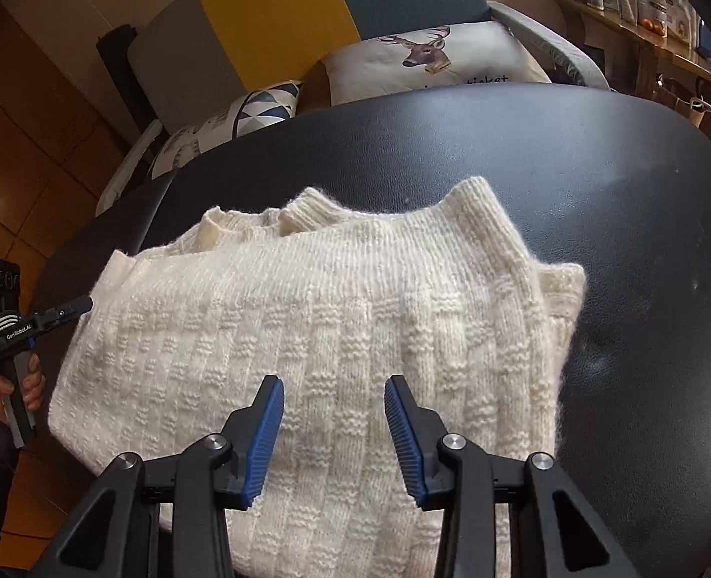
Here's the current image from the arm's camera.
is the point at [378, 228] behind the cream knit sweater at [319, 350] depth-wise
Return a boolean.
true
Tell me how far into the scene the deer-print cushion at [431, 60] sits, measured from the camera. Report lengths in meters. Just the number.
0.515
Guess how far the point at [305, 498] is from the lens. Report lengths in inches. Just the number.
5.9
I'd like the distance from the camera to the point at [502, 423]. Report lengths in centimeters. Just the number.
13.5
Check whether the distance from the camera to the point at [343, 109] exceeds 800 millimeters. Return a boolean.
false
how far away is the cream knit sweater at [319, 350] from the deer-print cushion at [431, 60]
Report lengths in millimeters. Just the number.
654
